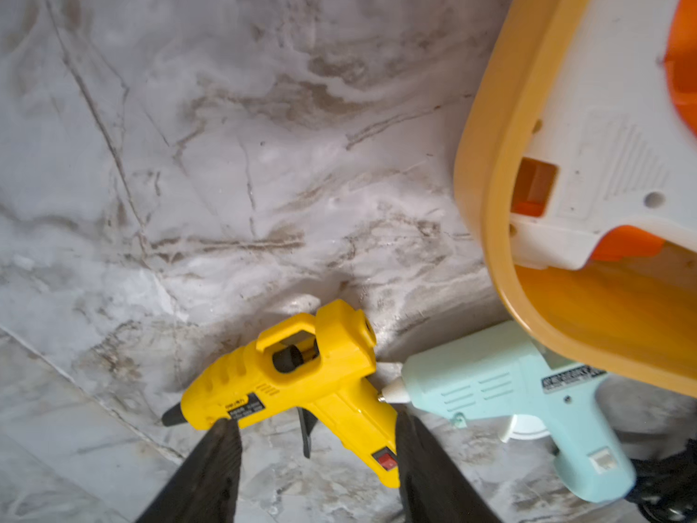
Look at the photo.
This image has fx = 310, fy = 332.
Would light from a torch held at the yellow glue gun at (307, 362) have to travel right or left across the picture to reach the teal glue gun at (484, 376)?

Right.

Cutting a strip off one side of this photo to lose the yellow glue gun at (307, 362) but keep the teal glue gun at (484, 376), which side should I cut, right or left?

Left.

